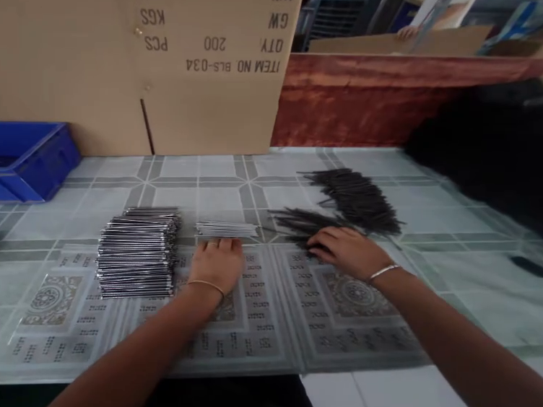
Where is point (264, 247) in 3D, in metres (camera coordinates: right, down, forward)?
(-0.014, 0.115, 0.443)

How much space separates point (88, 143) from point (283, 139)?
0.577m

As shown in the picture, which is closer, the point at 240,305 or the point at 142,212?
the point at 240,305

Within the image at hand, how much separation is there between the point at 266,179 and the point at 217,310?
1.450ft

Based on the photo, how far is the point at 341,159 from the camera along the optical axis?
2.659ft

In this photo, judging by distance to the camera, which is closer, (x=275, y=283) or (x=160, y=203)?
(x=275, y=283)

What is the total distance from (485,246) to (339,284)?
0.354 m

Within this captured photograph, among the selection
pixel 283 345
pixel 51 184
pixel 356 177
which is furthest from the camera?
pixel 356 177

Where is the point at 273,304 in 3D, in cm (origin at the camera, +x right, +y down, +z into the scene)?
(0.3, 21.2, 35.5)

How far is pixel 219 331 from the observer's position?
29.9cm

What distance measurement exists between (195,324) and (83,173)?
1.882 feet

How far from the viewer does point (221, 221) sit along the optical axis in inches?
18.74

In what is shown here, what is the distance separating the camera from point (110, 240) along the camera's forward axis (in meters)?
0.326

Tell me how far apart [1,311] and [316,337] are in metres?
0.469

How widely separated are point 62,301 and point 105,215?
232 mm

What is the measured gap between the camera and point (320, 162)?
0.769m

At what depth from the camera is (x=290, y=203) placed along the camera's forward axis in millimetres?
567

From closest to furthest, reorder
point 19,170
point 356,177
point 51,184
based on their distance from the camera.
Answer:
point 19,170, point 51,184, point 356,177

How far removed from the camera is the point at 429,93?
2.523 ft

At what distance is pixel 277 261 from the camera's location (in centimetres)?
42.4

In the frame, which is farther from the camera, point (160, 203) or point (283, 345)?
point (160, 203)

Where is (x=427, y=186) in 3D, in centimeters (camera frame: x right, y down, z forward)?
(40.5, -5.3, 74.5)

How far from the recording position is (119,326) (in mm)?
269
